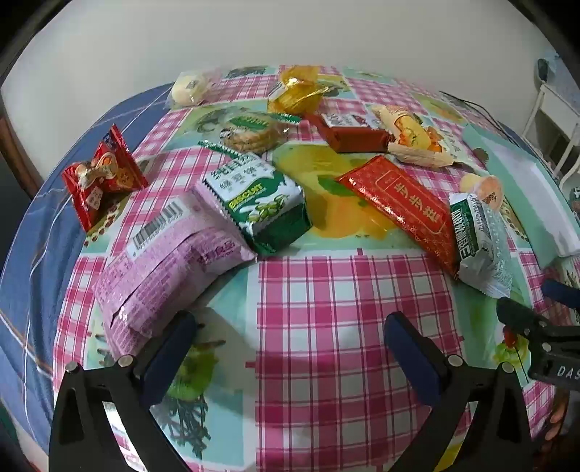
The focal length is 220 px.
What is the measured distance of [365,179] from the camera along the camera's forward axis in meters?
0.148

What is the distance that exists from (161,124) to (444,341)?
376mm

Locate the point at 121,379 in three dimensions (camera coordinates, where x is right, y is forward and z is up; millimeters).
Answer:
(-56, 49, -44)

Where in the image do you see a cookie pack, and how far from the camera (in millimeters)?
(250, 134), 165 millimeters

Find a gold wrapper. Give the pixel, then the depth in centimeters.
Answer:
(297, 86), 18.3 centimeters

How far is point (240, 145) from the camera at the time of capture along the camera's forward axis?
16.8 cm

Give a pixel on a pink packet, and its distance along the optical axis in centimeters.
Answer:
(167, 261), 9.2 centimeters

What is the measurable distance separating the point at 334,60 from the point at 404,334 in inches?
20.44

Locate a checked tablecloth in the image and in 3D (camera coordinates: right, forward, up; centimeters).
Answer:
(326, 290), at (2.1, 11.9, -2.2)

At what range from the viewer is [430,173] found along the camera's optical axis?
17.7 centimetres

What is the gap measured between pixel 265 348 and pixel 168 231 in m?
0.075

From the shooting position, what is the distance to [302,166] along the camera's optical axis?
0.568 feet

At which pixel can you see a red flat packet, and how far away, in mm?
(402,207), 136 mm

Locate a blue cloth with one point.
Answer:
(39,236)

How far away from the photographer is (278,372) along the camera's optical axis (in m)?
0.096

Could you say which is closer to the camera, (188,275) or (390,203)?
(188,275)

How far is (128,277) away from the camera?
0.285 ft

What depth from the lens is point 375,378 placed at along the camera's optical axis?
92mm

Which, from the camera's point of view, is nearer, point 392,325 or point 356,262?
point 392,325

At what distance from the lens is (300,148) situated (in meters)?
0.186

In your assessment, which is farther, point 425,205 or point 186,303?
point 425,205

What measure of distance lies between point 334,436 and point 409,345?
0.057 m

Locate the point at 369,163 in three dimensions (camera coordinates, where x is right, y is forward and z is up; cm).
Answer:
(6.4, 15.9, 6.8)
